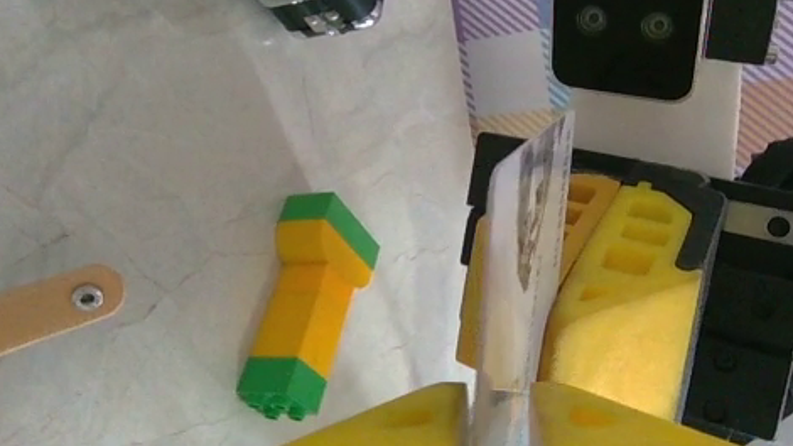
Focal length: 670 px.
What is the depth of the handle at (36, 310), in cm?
23.6
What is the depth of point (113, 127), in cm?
28.7
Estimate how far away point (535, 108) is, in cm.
75.1
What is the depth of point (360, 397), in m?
0.454
